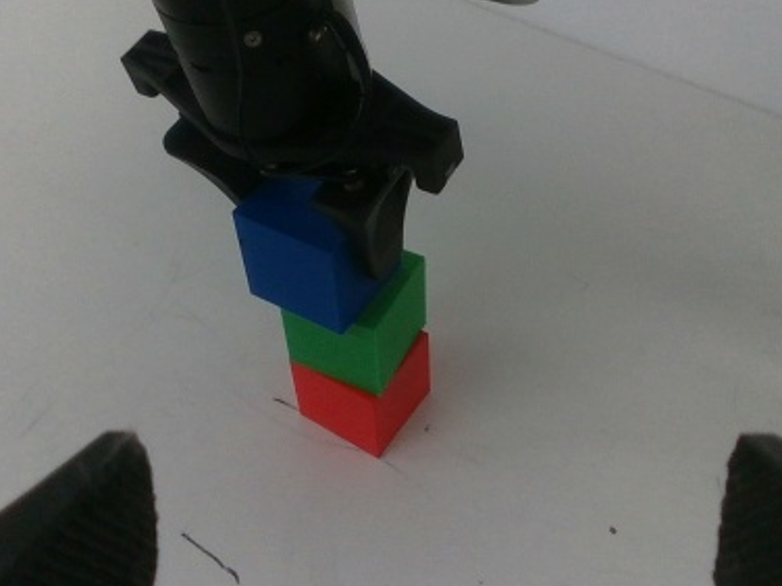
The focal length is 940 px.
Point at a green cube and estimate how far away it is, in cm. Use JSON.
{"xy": [356, 356], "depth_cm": 42.6}
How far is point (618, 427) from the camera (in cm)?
49.0
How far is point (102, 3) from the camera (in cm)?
75.6
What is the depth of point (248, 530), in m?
0.457
